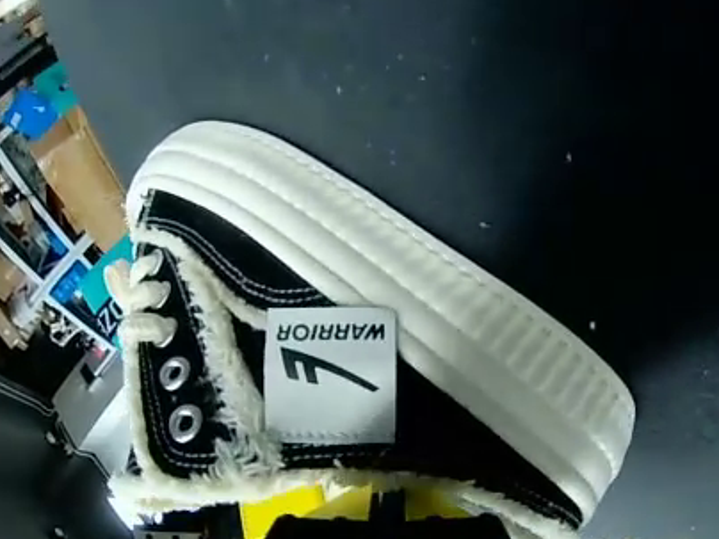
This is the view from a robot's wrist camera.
Q1. distance from point (x=493, y=246) to point (x=79, y=479) (centimetres)?
A1. 423.7

Q2. Straight-line distance, point (x=321, y=518) to point (x=116, y=257) (centimetres)?
A2. 53.9

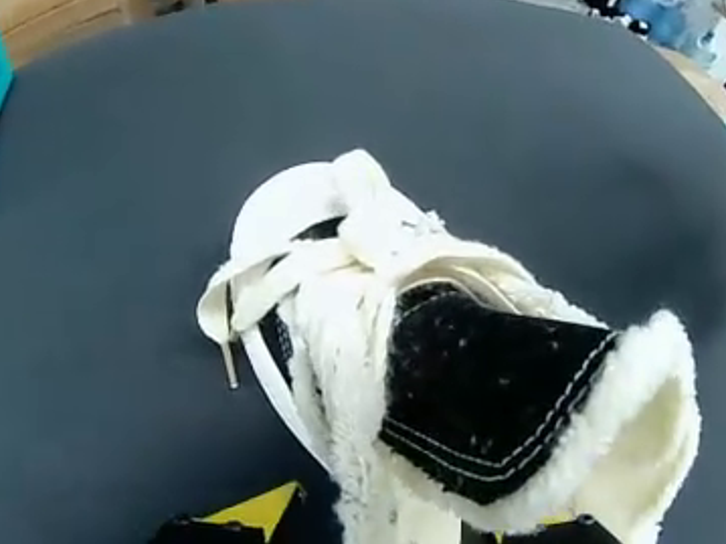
Q3. distance from point (x=328, y=492) to point (x=664, y=124) (centimetres)?
A3. 45.1

Q4. Straight-line distance, point (x=47, y=241) to point (x=39, y=229) (centimetres)?
A4. 1.5

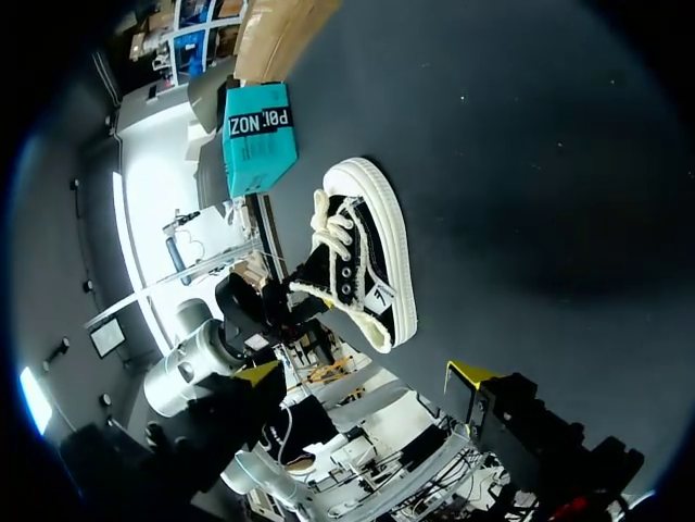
Q5. distance from point (x=551, y=280) to the shoe at (x=364, y=256) (centimetres)?
A5. 19.4

Q6. Straight-line distance, point (x=230, y=221) to the smooth white rubber sole at (x=396, y=262) (centimetres)?
A6. 304.8

